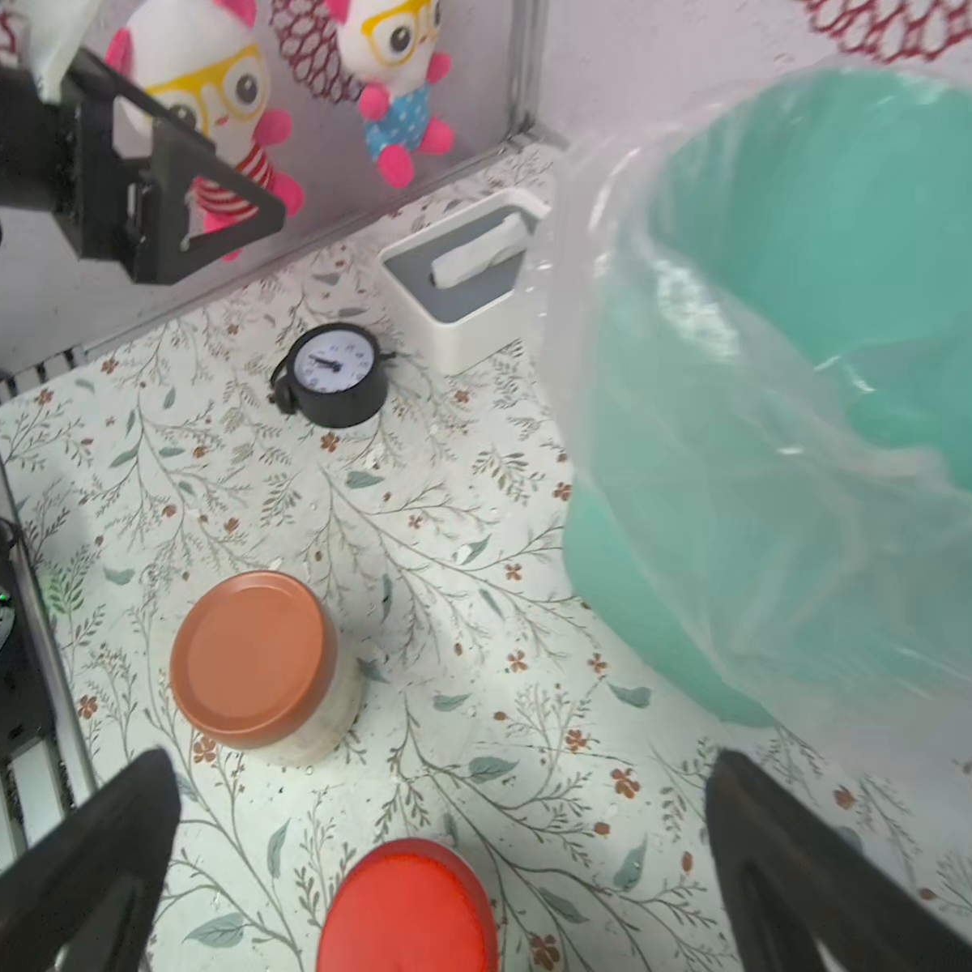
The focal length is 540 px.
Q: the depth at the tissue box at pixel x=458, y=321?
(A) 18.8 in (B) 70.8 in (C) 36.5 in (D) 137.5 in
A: A
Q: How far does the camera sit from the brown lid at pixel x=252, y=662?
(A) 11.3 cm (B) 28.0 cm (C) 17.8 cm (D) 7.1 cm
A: B
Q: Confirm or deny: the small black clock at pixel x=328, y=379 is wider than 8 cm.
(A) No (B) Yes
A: B
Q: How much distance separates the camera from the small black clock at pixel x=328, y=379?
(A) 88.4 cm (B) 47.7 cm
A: B
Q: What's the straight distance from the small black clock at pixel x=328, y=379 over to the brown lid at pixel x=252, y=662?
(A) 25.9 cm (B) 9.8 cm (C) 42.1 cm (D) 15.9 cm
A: A
